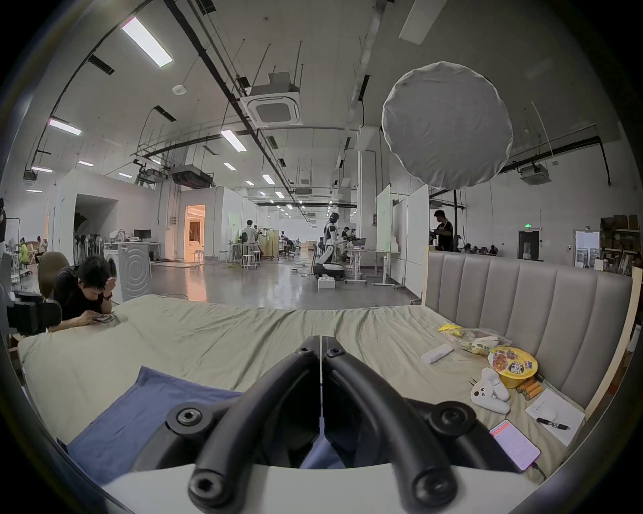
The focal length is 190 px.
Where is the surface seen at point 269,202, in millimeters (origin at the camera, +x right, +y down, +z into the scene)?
(-2066, -2139, 7096)

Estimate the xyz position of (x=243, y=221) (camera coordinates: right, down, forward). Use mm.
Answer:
(-3202, -1500, 7336)

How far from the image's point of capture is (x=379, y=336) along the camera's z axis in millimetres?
728

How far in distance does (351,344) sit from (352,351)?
0.052m

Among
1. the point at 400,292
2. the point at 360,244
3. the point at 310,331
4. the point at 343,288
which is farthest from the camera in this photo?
the point at 360,244

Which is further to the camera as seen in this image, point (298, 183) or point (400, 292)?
point (298, 183)

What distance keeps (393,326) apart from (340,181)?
725.2 cm

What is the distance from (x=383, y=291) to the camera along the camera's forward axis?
336.3 cm

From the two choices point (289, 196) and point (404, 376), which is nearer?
point (404, 376)

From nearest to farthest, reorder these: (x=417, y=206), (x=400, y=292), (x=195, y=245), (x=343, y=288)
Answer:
1. (x=417, y=206)
2. (x=400, y=292)
3. (x=343, y=288)
4. (x=195, y=245)

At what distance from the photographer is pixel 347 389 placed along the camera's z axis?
0.067 metres

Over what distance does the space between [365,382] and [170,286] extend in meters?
4.372

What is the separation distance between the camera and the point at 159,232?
18.036 ft

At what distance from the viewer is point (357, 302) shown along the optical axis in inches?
109.52

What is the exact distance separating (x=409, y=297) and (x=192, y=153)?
26.810 feet

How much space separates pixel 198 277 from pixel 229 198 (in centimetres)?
393.4

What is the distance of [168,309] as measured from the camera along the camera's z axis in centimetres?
82.7

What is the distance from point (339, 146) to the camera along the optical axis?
250.22 inches

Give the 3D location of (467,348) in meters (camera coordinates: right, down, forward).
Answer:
(0.542, 0.341, 0.520)

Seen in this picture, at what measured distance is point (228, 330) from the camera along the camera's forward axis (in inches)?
28.30

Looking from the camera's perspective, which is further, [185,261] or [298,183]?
[298,183]

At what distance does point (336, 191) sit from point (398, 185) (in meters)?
2.466

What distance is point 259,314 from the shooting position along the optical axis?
3.077 ft
